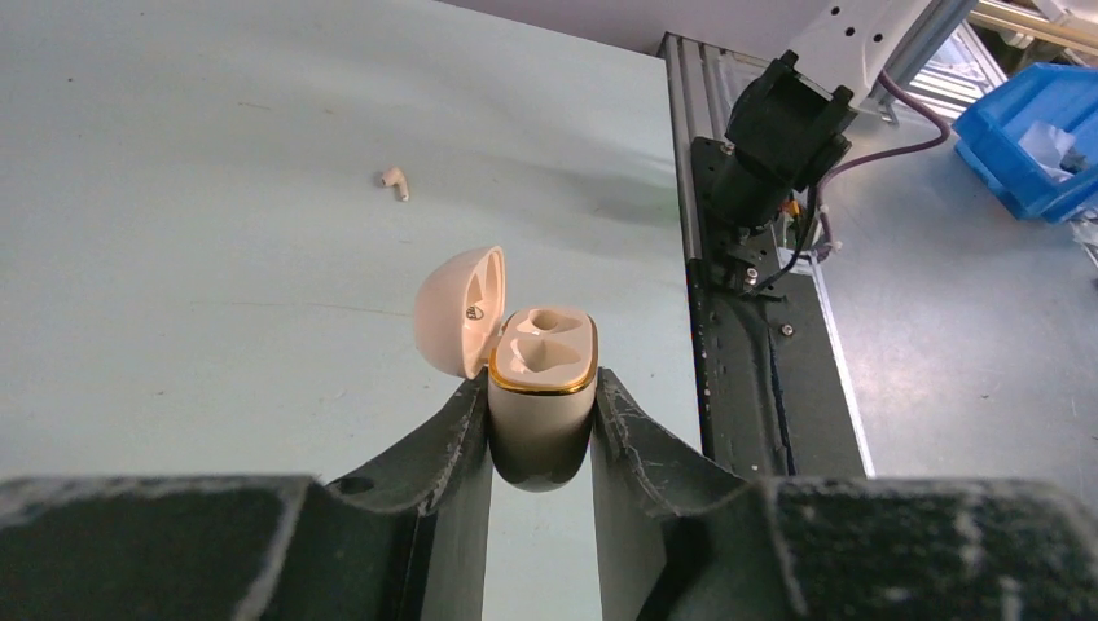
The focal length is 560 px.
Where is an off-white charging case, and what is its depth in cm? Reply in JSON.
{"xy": [541, 412], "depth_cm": 10.8}
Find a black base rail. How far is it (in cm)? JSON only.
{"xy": [737, 337], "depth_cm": 44.6}
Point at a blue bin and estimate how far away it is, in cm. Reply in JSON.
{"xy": [1036, 123], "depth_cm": 69.9}
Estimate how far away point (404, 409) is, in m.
0.353
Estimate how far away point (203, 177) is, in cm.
42.0
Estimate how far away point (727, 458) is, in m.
0.383
